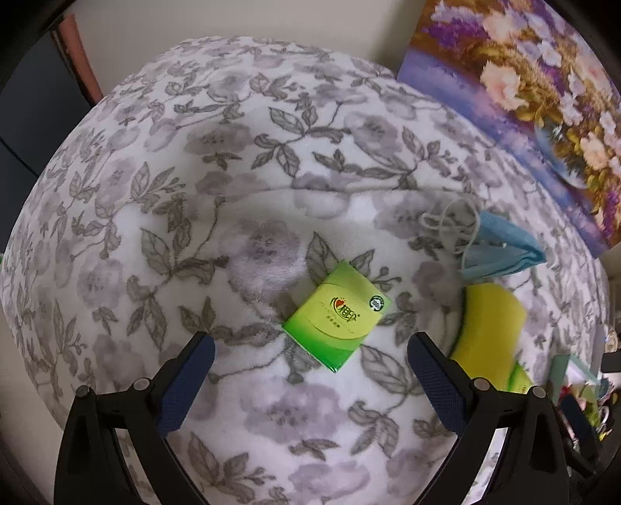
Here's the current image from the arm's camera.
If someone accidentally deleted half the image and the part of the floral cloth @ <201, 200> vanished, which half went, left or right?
left
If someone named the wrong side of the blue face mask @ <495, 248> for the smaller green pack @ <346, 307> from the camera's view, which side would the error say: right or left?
right
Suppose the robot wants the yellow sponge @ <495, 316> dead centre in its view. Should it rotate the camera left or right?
right
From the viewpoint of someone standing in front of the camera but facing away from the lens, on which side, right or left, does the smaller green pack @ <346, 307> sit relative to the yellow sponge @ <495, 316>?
left
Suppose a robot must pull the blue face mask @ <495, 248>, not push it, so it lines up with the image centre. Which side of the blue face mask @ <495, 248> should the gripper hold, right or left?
left
